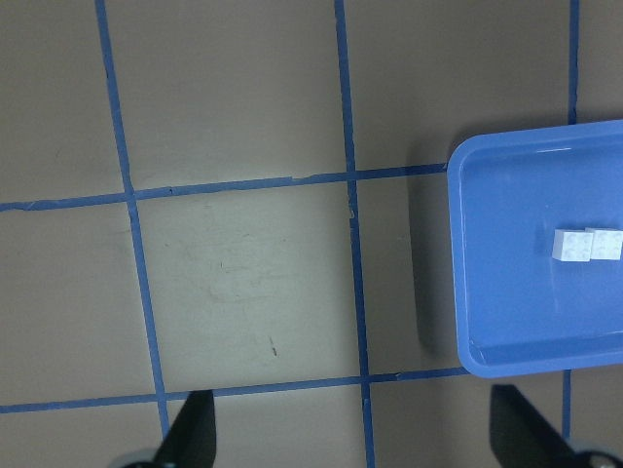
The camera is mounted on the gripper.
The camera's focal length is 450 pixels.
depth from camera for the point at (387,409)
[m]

0.538 m.

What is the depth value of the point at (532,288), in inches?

20.2 in.

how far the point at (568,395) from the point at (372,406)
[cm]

23.6 cm.

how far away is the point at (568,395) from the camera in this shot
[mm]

538 mm.

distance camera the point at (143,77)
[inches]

18.5 in.

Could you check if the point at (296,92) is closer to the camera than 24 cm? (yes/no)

No.

